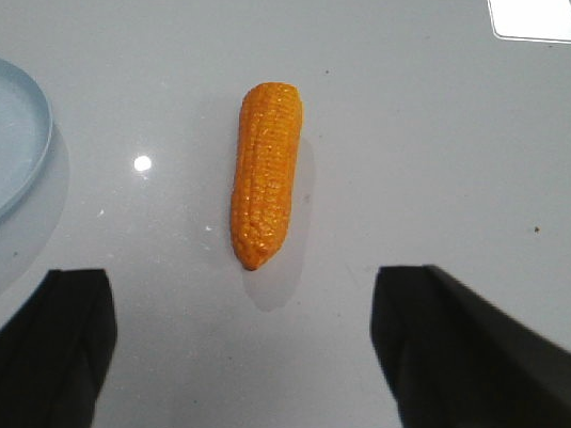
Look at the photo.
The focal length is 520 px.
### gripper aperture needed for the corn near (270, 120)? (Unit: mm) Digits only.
36

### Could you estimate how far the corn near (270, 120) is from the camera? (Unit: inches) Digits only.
13.6

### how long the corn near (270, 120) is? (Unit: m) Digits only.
0.128

